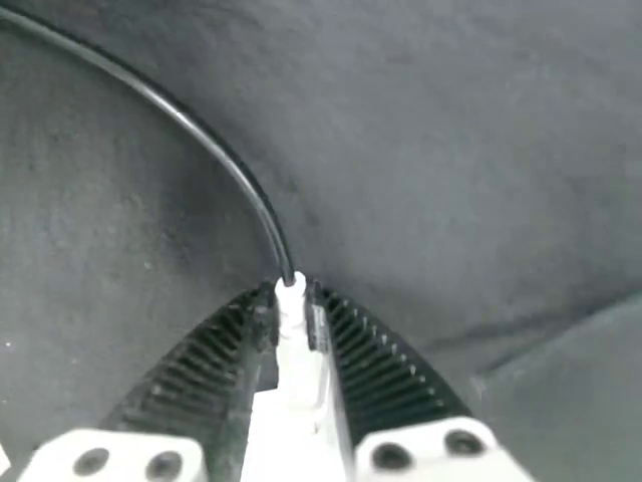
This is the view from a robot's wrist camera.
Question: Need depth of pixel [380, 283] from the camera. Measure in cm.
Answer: Roughly 14.8 cm from the viewpoint.

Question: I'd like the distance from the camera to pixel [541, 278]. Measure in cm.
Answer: Pixel [541, 278] sits about 14.1 cm away.

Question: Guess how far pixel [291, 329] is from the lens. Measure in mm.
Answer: It's about 135 mm away.

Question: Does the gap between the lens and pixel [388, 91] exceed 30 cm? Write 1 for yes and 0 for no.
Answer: 0

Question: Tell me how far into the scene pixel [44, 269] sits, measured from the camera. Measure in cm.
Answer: 16.7 cm or so.

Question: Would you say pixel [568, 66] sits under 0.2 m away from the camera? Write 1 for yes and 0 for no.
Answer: 1

